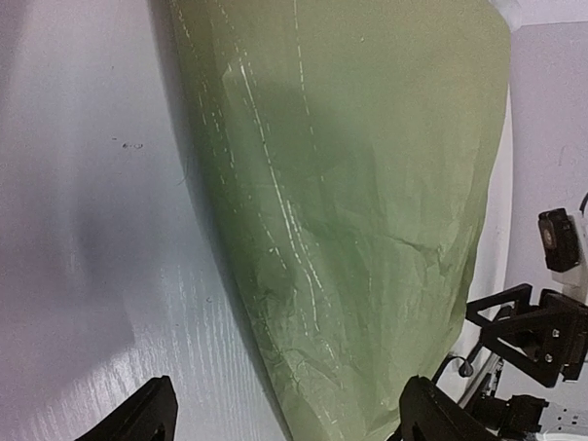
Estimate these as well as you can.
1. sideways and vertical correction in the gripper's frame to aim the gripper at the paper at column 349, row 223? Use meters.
right by 0.022m, then up by 0.032m
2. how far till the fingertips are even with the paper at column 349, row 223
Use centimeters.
roughly 5.7cm
